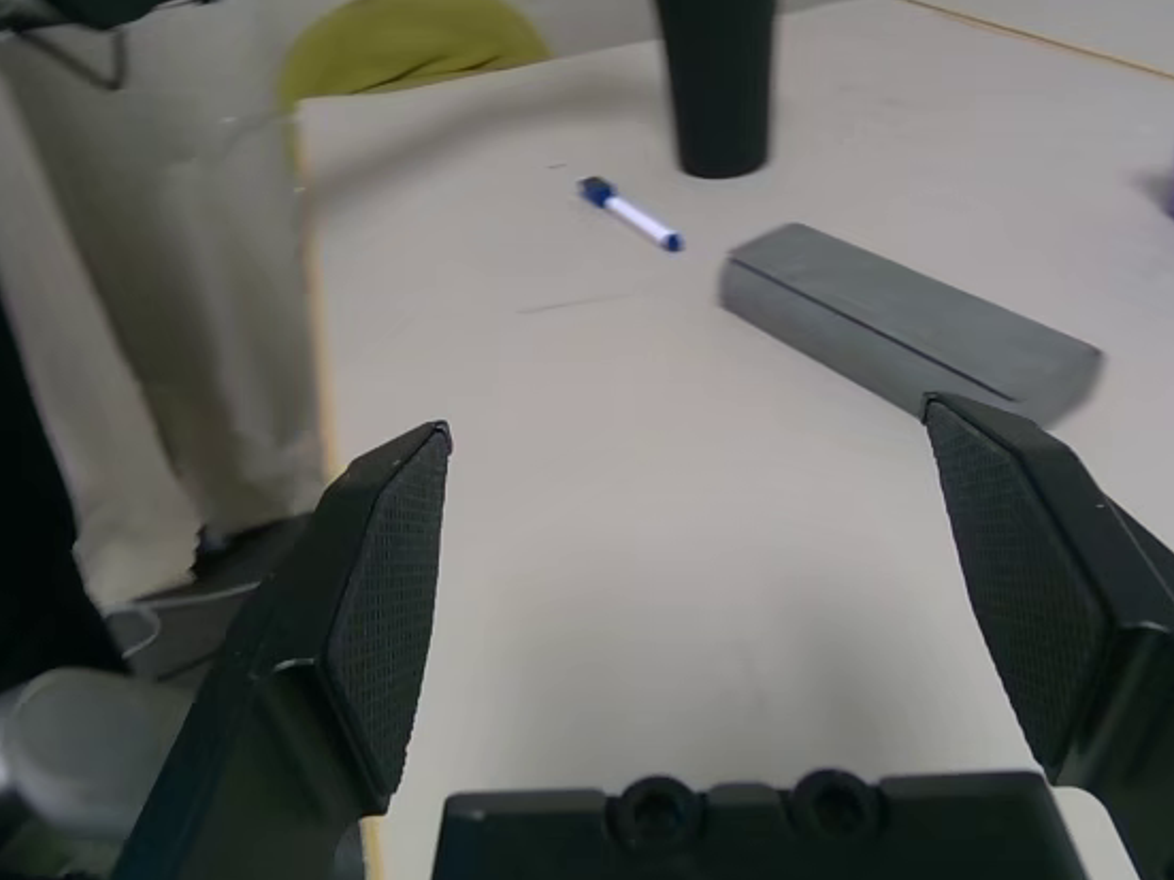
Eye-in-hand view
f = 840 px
Q: Roughly how long would you say the grey case is (mm)?
A: 158
Q: How far away does the black cup sit from the point where this was shot (mm)?
A: 482
Q: which one closer to camera, the grey case or the loose marker?
A: grey case
